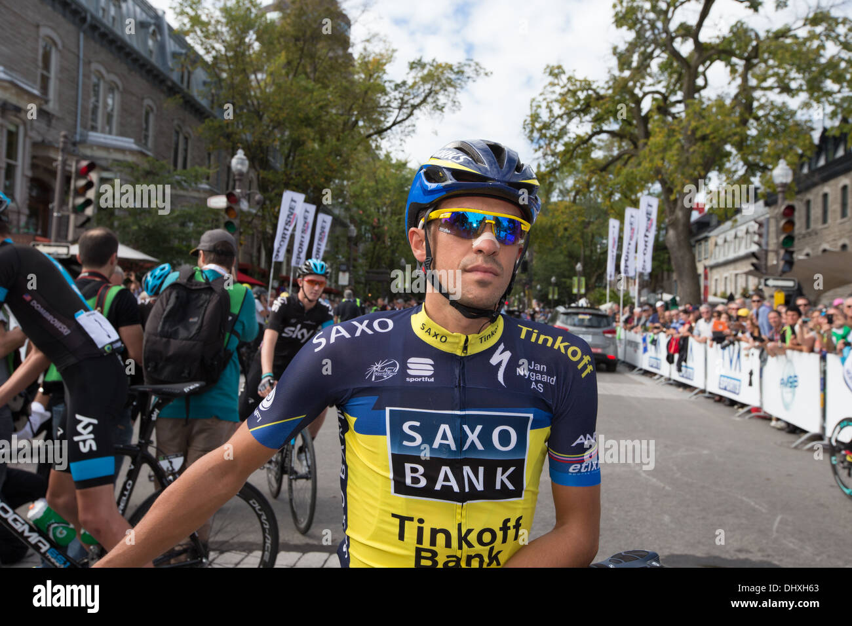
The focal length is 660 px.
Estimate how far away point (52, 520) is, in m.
3.350
